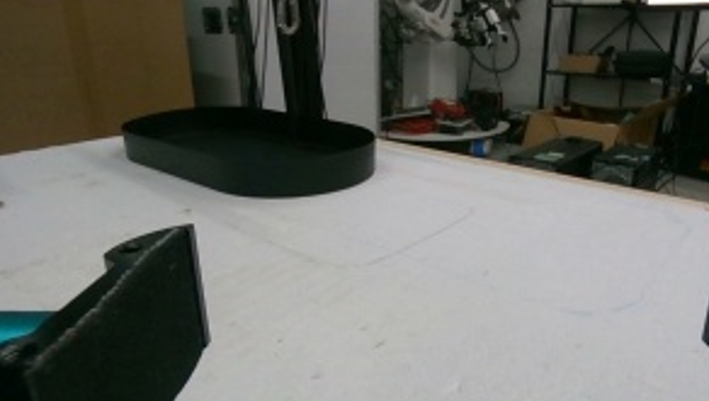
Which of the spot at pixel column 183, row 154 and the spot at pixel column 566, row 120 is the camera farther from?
The spot at pixel column 566, row 120
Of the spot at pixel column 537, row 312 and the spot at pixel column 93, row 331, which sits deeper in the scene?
The spot at pixel column 537, row 312
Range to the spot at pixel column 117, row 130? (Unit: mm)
Around 1952 millimeters
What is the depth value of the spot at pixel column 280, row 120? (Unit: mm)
Around 602 millimeters
